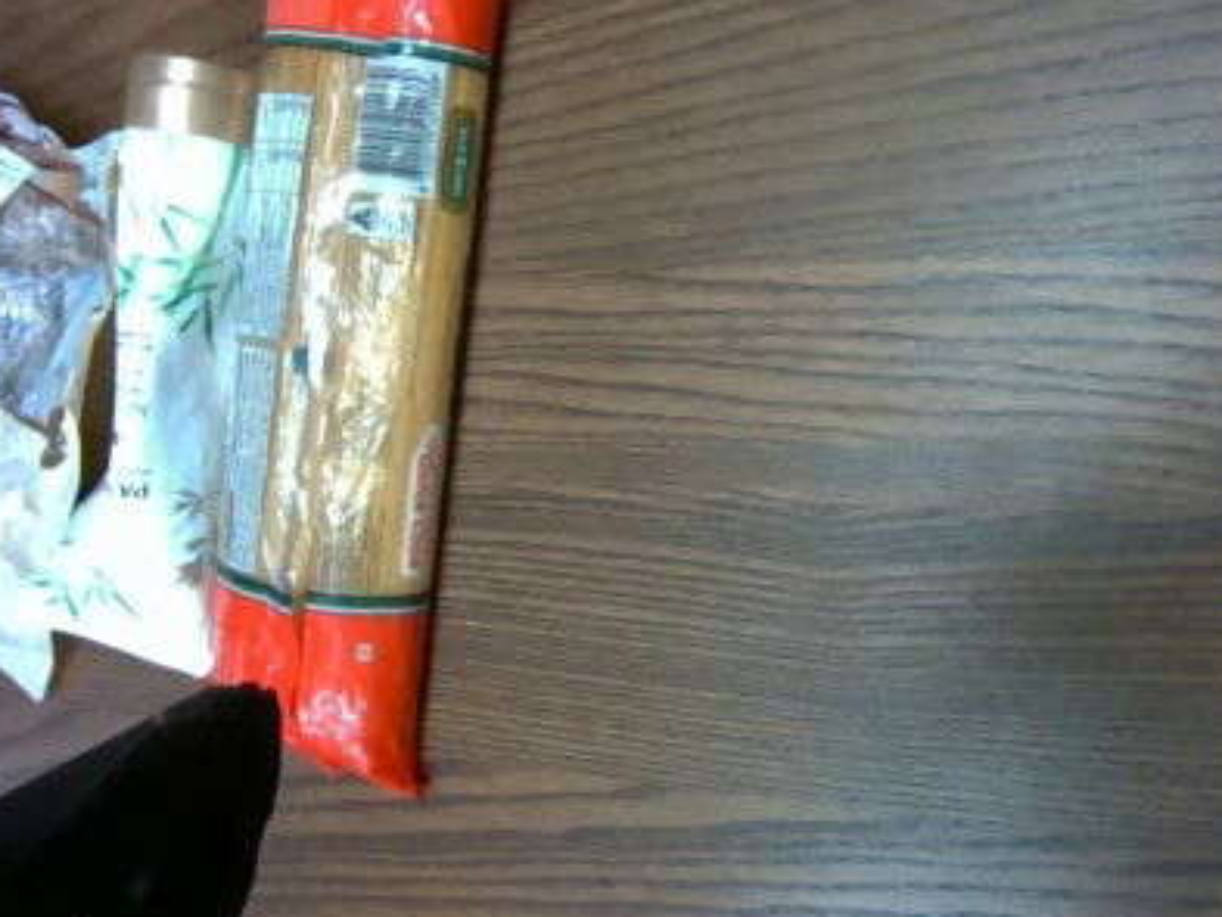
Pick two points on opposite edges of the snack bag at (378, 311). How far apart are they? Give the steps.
Actual span: about 7.1 cm
Edge pixels: (245, 296), (458, 321)
Span in pixels = sqrt((458 - 245)^2 + (321 - 296)^2) = 214 px
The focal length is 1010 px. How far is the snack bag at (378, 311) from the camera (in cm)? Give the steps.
Distance from the camera = focal length * actual span / span in pixels = 1010 * 7.1 / 214 = 33.5 cm
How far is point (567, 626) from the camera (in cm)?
33.4
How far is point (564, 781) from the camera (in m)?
0.333
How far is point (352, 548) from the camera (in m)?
0.328
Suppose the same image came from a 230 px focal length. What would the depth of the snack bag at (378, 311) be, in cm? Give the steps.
Distance from the camera = focal length * actual span / span in pixels = 230 * 7.1 / 214 = 7.6 cm
